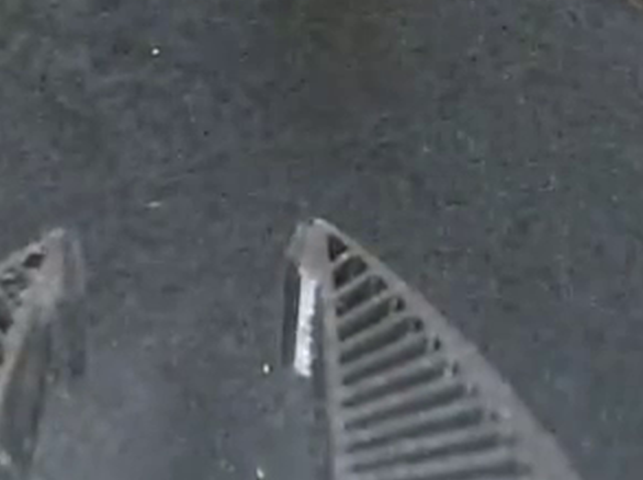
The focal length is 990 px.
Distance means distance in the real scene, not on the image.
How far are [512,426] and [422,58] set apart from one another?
104 mm

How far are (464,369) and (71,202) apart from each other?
0.275ft

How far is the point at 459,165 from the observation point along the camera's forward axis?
0.609 ft

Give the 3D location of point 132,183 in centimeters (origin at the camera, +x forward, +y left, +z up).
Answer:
(16.7, 3.2, 0.9)

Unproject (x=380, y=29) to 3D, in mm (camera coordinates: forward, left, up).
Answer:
(186, -11, 39)

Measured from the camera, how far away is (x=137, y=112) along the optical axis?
0.169m

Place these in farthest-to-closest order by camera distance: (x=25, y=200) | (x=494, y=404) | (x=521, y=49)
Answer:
(x=521, y=49), (x=25, y=200), (x=494, y=404)

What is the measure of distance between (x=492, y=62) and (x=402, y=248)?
4.1cm

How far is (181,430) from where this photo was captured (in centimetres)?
16.3

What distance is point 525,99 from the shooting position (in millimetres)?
192

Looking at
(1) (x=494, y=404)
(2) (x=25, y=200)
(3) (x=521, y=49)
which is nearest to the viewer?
(1) (x=494, y=404)

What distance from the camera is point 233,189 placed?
0.172 m

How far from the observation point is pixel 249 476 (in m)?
0.165

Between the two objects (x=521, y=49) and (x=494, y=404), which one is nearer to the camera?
(x=494, y=404)

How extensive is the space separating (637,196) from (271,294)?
2.83 inches

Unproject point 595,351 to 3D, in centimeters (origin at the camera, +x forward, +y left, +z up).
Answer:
(18.7, -4.7, -1.9)

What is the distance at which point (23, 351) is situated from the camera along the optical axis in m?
0.102

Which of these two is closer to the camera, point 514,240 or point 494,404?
point 494,404

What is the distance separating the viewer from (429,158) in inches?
7.25

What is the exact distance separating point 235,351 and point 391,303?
0.060 m

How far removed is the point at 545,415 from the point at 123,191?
0.265 ft

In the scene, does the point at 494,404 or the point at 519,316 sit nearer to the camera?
the point at 494,404

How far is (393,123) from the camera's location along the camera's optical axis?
0.183 metres
